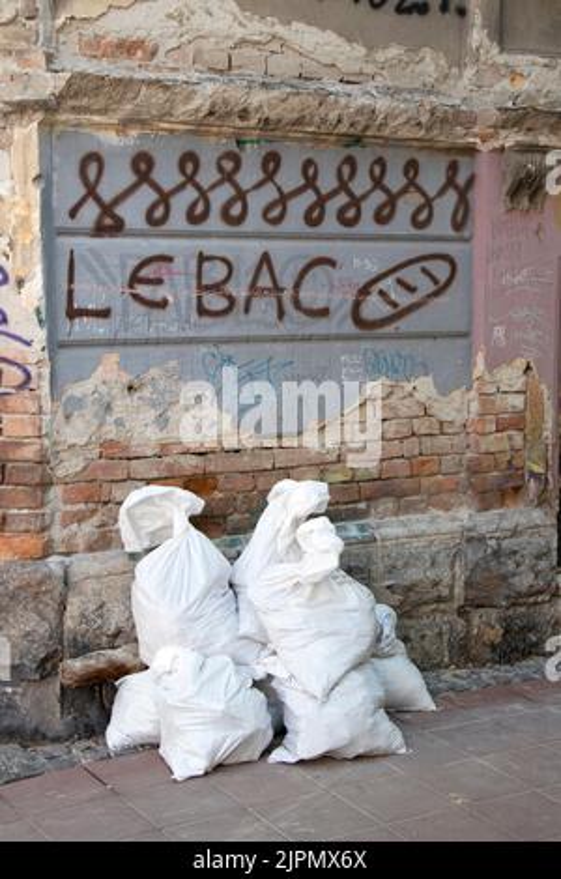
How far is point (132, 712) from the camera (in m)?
4.668
